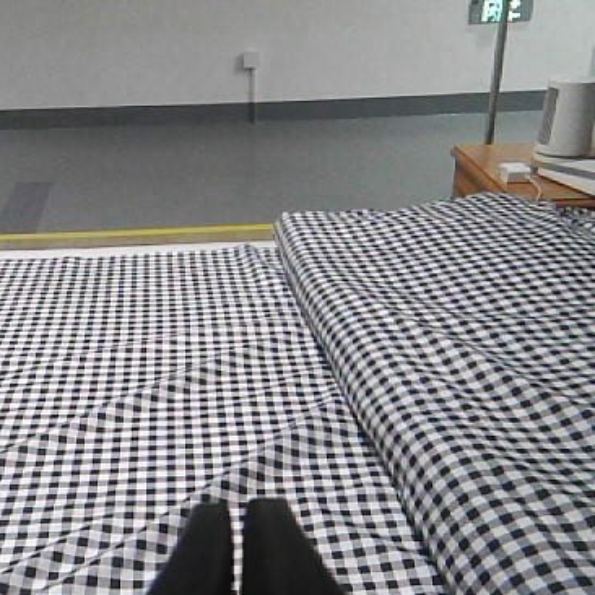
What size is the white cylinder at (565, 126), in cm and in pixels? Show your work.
Actual size: about 18.3 cm
Edges: (562, 157), (571, 76)
Size in the image = sqrt((571 - 562)^2 + (157 - 76)^2) = 81 px
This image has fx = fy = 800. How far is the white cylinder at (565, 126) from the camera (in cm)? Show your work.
Distance = focal length * actual size / size in the image = 800 * 18.3 / 81 = 180.7 cm
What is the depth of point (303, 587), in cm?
9.0
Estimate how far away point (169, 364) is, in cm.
109.8
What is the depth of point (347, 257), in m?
1.247
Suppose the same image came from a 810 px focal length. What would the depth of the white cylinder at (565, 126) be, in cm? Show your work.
Distance = focal length * actual size / size in the image = 810 * 18.3 / 81 = 183.0 cm
